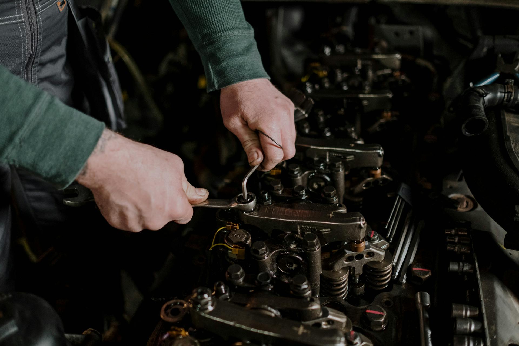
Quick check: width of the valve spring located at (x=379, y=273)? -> 0.032 m
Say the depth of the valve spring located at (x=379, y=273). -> 0.613 m
